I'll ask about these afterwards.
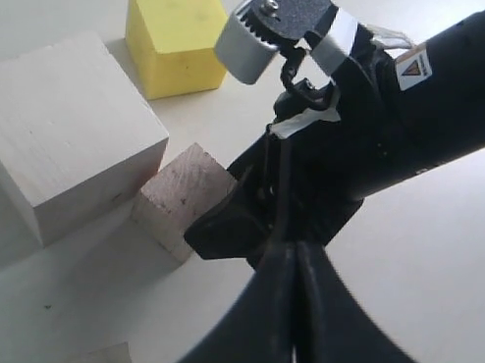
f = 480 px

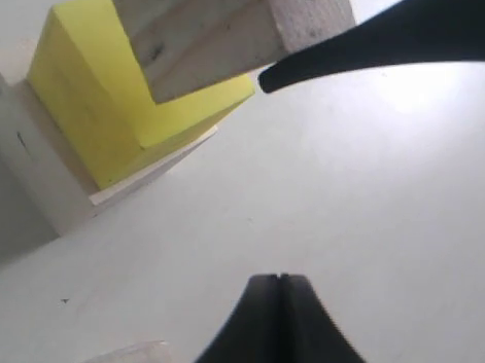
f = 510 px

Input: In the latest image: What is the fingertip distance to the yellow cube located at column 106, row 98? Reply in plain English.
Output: Measured from the fingertips, the yellow cube located at column 106, row 98 is 4.3 inches away.
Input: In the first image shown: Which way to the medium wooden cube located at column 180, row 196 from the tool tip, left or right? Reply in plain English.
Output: To reach the medium wooden cube located at column 180, row 196, the hand has to go left.
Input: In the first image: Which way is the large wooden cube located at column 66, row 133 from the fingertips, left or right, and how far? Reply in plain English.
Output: The side offset from the fingertips to the large wooden cube located at column 66, row 133 works out to 4.8 inches to the left.
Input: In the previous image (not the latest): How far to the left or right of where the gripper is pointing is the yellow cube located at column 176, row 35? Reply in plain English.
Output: With respect to the gripper tips, the lateral displacement of the yellow cube located at column 176, row 35 is 3.3 inches to the left.
